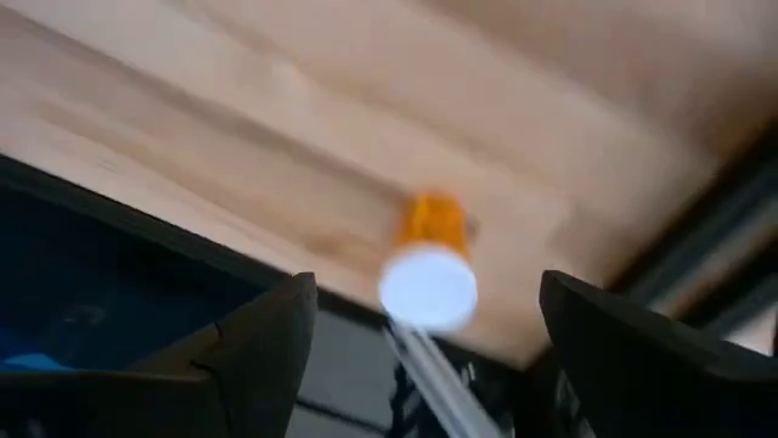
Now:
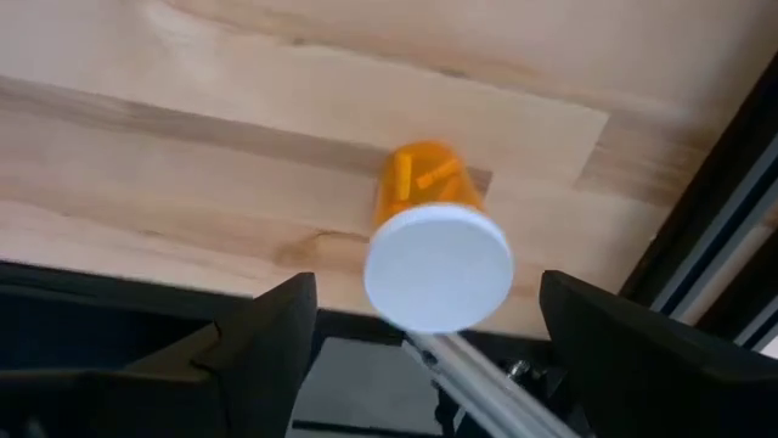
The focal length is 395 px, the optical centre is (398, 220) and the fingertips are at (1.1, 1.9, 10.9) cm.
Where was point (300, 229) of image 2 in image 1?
[333, 230]
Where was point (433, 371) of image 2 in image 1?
[402, 357]
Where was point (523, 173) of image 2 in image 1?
[506, 231]
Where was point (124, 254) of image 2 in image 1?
[198, 215]
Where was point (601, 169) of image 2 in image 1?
[563, 243]
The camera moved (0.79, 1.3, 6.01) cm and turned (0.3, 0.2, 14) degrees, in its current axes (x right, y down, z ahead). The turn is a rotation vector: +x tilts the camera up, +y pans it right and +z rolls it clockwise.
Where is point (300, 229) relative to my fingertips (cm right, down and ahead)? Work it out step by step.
Match in image 1: (333, 230)
Lens distortion: small
Without the rotation = (333, 230) rotated by (-0.3, -0.2, -14) degrees = (336, 248)
Disparity in x = 336 - 300 = 36 px
Pixels from centre = 336 - 398 = -62 px
Depth = (focal length × move right - pixels from centre × move ahead) / disparity = (395 × 0.79 - (-62) × 6.01) / 36 = (312.05 - (-372.62)) / 36 = 684.67 / 36 = 19.0 cm
Right of the camera = (x - centre x) × depth / focal length = (300 - 398) × 19.0 / 395 = -4.7 cm
Down from the camera = (y - centre y) × depth / focal length = (229 - 220) × 19.0 / 395 = 0.4 cm
From the fingertips = (right, down, depth) - fingertips = (-4.7, 0.4, 19.0) - (1.1, 1.9, 10.9) = (-5.8, -1.5, 8.1) cm
Between the fingers? no
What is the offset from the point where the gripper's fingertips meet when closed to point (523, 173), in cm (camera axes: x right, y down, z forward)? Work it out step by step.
Match in image 1: (506, 231)
Lens distortion: small
Without the rotation = (506, 231) rotated by (-0.3, -0.2, -14) degrees = (504, 207)
Disparity in y = 207 - 173 = 34 px
Pixels from centre = 207 - 220 = -13 px
Depth = (focal length × move down - pixels from centre × move ahead) / disparity = (395 × 1.3 - (-13) × 6.01) / 34 = (513.5 - (-78.13)) / 34 = 591.63 / 34 = 17.4 cm
Right of the camera = (x - centre x) × depth / focal length = (523 - 398) × 17.4 / 395 = 5.5 cm
Down from the camera = (y - centre y) × depth / focal length = (173 - 220) × 17.4 / 395 = -2.1 cm
From the fingertips = (right, down, depth) - fingertips = (5.5, -2.1, 17.4) - (1.1, 1.9, 10.9) = (4.4, -4.0, 6.5) cm
Between the fingers? no
